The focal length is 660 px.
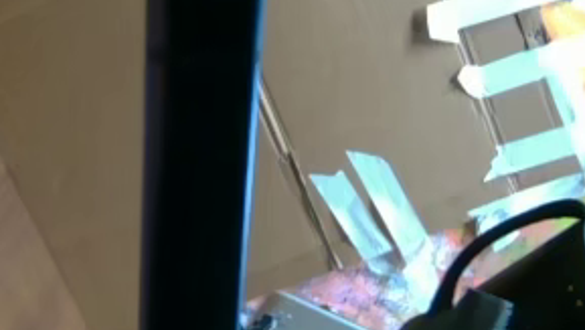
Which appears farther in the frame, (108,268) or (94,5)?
(108,268)

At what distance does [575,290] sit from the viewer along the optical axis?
220mm

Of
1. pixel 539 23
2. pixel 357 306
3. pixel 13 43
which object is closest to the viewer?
pixel 13 43

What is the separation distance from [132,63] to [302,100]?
0.900 feet

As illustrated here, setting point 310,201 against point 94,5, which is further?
point 310,201

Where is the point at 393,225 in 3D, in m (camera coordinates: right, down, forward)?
(0.157, 0.098, 1.135)

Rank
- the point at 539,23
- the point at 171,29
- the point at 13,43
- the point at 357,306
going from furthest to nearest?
1. the point at 357,306
2. the point at 539,23
3. the point at 13,43
4. the point at 171,29

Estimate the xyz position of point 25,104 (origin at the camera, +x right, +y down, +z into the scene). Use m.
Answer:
(-0.432, -0.098, 1.009)

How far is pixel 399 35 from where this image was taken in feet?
3.444

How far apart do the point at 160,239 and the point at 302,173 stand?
1.034 m

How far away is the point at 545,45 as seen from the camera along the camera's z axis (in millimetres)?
1080

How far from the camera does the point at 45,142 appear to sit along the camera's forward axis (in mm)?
1030

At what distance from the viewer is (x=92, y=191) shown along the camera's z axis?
3.486 feet

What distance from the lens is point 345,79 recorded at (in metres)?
1.059

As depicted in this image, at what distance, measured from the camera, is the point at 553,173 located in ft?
3.732

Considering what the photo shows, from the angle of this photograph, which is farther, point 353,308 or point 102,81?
point 353,308

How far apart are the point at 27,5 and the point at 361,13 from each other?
517 millimetres

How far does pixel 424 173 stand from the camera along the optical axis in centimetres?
111.4

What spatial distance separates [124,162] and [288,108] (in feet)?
0.917

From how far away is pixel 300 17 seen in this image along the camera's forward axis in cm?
102.4

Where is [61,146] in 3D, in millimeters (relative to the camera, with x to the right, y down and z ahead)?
(-378, -29, 1035)

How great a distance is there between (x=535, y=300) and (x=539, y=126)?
939mm

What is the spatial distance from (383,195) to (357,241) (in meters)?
0.089
